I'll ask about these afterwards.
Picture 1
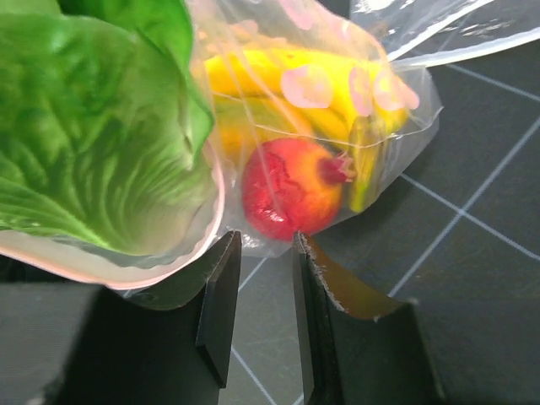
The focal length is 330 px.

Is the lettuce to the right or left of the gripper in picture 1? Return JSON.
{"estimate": "left"}
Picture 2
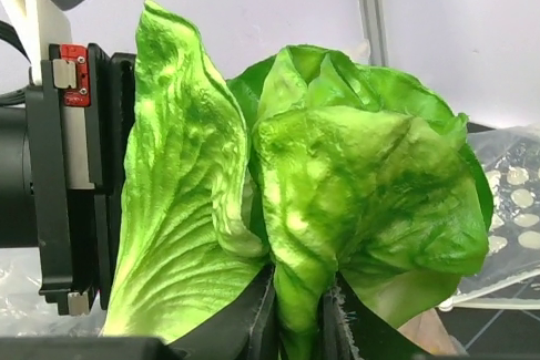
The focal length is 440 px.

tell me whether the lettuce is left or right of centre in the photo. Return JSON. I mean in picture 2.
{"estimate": "right"}
